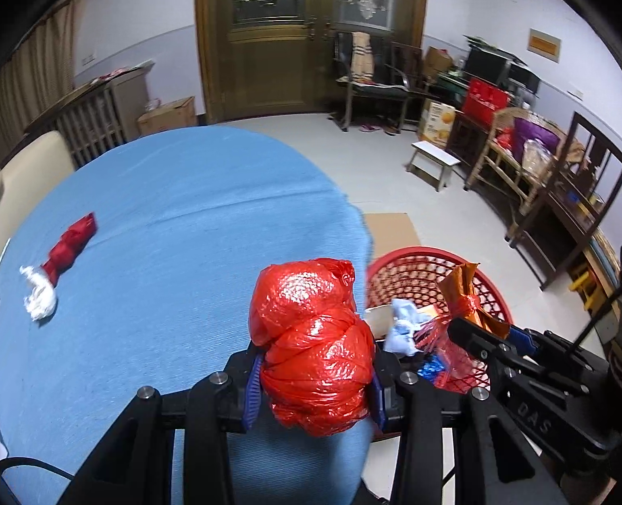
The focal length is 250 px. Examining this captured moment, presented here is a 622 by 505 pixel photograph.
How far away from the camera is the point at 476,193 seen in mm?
1494

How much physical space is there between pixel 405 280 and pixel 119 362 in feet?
1.24

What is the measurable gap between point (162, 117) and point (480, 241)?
8.058 feet

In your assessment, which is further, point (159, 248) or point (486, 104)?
point (486, 104)

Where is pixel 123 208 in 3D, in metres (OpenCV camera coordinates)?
(-0.293, -0.074, 0.301)

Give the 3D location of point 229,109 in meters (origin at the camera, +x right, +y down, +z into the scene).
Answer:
(-0.820, -1.474, 2.124)

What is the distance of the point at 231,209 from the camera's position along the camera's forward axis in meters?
0.29

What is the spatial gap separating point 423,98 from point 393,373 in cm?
261.3

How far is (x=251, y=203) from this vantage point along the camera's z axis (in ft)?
0.98

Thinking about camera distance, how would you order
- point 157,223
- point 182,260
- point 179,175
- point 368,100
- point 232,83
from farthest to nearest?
1. point 368,100
2. point 232,83
3. point 179,175
4. point 157,223
5. point 182,260

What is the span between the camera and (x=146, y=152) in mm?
438

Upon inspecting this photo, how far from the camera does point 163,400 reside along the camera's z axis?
62 millimetres

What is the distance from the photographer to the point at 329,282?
0.298 feet

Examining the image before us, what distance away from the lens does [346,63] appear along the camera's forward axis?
5.583ft

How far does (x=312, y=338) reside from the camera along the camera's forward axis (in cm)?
7.8

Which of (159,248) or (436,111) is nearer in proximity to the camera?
(159,248)

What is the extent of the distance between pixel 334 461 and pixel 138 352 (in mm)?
185

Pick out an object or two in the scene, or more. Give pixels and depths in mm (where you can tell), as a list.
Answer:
- white tissue (39, 300)
- blue table (158, 250): 246 mm
- red wrapper (71, 244)
